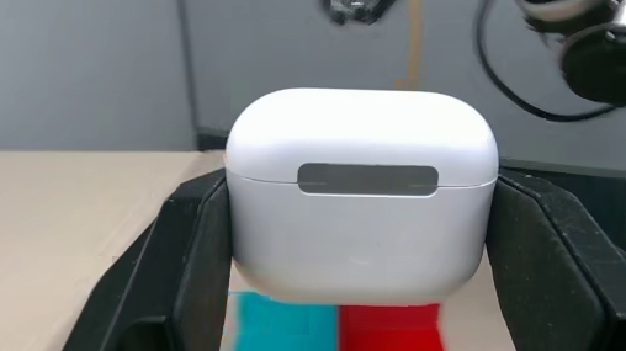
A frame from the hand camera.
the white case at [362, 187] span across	4.8 cm
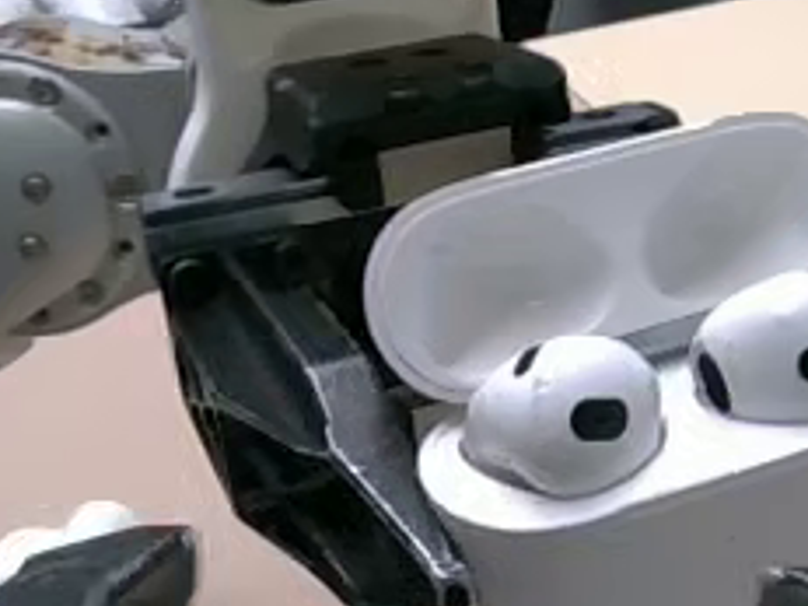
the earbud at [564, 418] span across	1.8 cm
